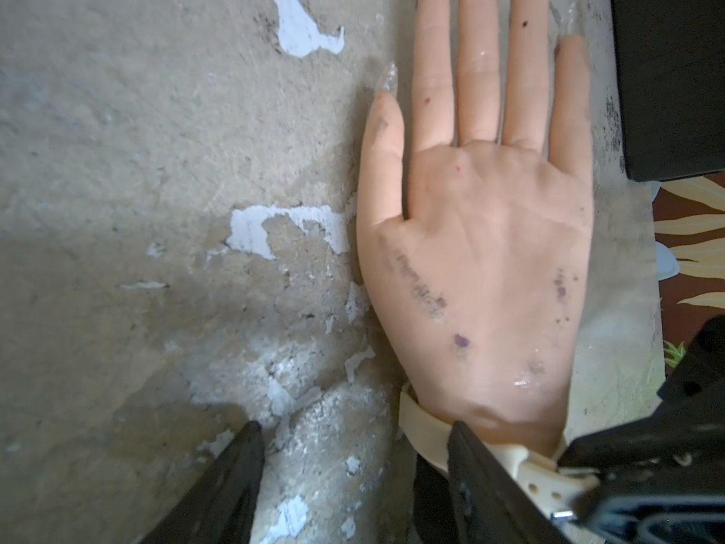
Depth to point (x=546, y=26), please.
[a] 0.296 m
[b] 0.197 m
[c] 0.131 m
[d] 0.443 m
c
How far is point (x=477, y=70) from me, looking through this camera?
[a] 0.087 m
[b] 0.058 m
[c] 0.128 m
c
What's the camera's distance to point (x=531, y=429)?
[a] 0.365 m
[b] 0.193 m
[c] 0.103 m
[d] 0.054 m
c
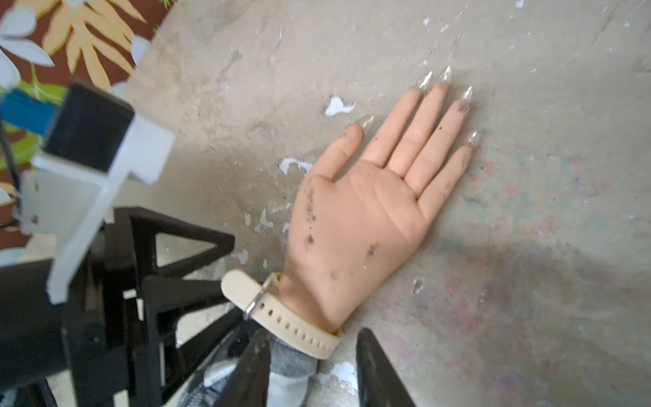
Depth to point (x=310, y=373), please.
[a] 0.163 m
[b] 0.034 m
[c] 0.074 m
a
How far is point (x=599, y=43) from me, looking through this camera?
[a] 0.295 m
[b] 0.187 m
b
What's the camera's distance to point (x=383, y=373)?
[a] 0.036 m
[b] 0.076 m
b
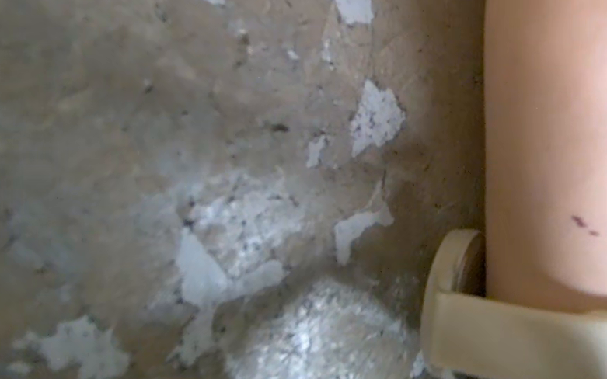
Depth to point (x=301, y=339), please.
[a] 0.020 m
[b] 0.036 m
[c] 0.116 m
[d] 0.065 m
c
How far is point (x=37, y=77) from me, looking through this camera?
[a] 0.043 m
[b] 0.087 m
b
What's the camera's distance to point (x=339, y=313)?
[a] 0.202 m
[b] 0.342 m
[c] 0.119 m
c
